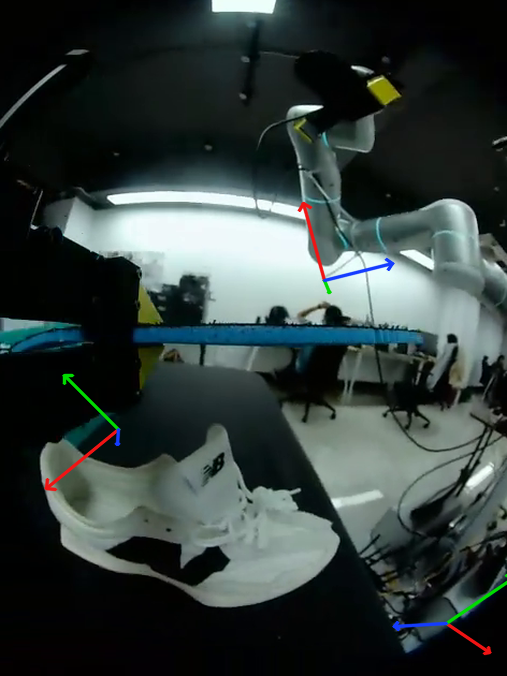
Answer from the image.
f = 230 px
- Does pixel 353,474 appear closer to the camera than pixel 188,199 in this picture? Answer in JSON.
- {"answer": true}
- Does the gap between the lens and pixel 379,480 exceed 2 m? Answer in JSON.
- {"answer": false}
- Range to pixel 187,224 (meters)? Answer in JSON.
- {"answer_m": 2.99}
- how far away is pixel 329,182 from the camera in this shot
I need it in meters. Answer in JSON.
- {"answer_m": 0.41}
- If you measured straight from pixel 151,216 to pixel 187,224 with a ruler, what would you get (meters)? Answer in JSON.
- {"answer_m": 0.64}
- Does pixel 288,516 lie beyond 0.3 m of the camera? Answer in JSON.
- {"answer": false}
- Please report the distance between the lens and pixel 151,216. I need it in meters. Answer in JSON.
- {"answer_m": 2.92}
